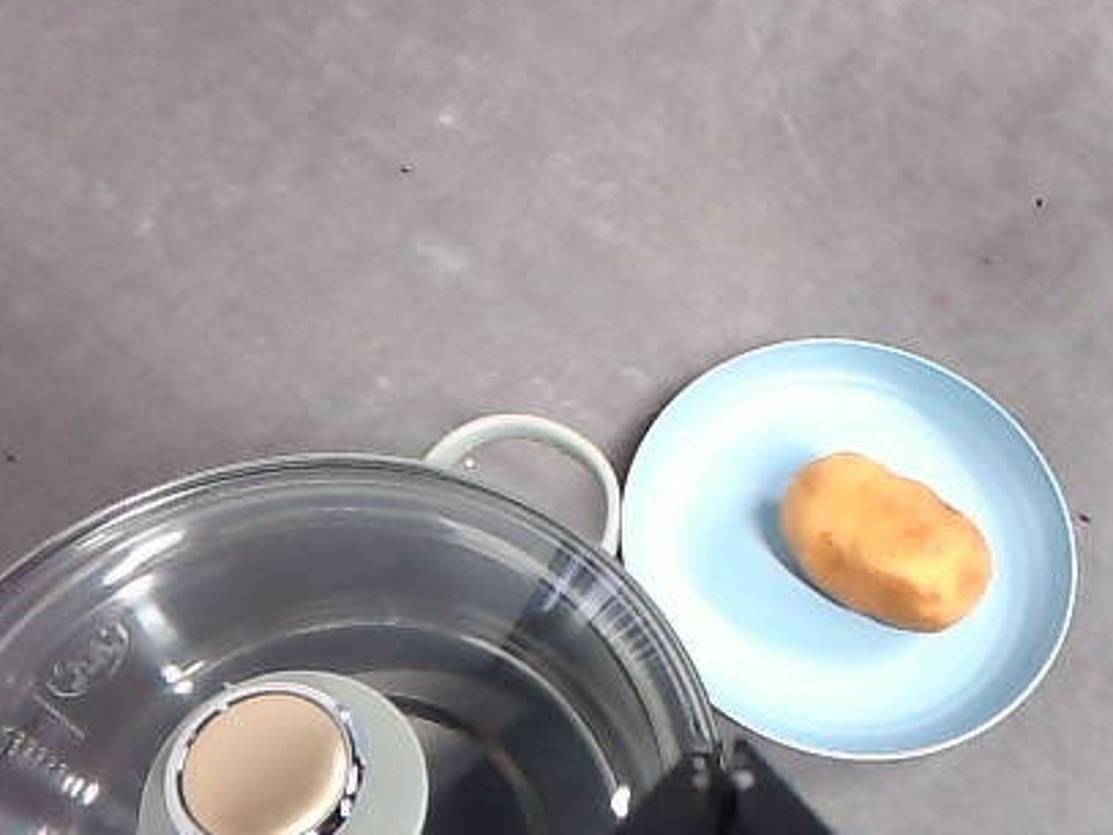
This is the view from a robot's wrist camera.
Prompt: If a robot told to pick up whichever of the orange-brown potato or the lid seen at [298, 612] is on the right grabbed the wrong one, which did it grab?
Response: The lid

Prompt: Suppose the image were accidentally flipped horizontally. Would the lid then show up to the right or left of the orange-brown potato?
Response: Right

Prompt: Which direction, left or right, would a camera pan that heads toward the light-blue plate seen at [806, 672]?
Response: Right

Prompt: Measured horizontally, which side edge of the photo is a shorter distance from the light-blue plate seen at [806, 672]: right or left?
Response: Right

